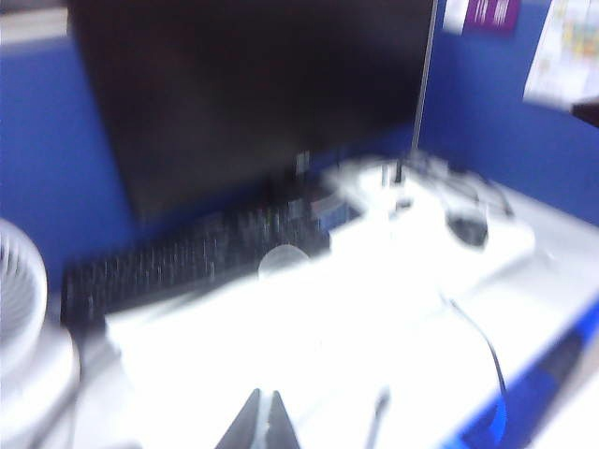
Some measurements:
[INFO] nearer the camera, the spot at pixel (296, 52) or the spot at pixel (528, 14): spot at pixel (296, 52)
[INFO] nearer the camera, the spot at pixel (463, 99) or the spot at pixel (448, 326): spot at pixel (448, 326)
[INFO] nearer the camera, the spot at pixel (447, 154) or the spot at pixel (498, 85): spot at pixel (498, 85)
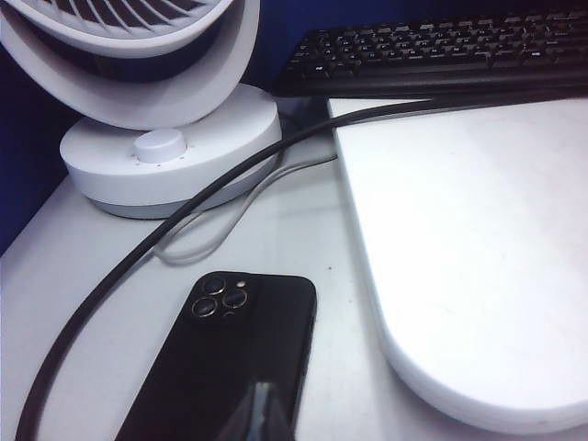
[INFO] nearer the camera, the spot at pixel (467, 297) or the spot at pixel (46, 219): spot at pixel (467, 297)
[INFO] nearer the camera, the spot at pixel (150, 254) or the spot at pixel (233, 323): spot at pixel (233, 323)
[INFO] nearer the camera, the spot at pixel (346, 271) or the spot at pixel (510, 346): spot at pixel (510, 346)
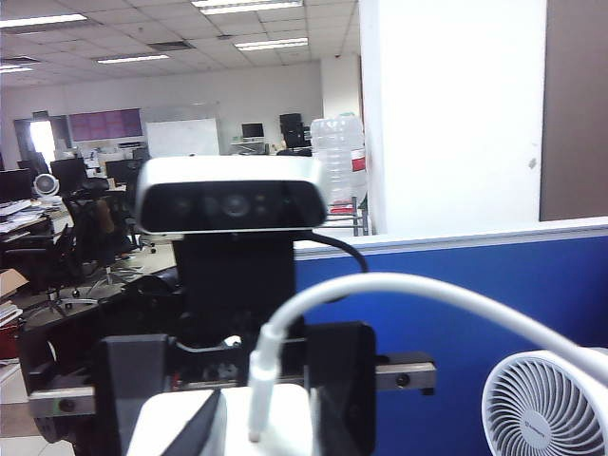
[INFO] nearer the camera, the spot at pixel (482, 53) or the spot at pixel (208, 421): spot at pixel (208, 421)
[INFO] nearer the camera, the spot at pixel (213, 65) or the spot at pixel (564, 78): spot at pixel (564, 78)
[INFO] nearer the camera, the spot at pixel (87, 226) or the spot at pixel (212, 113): spot at pixel (87, 226)
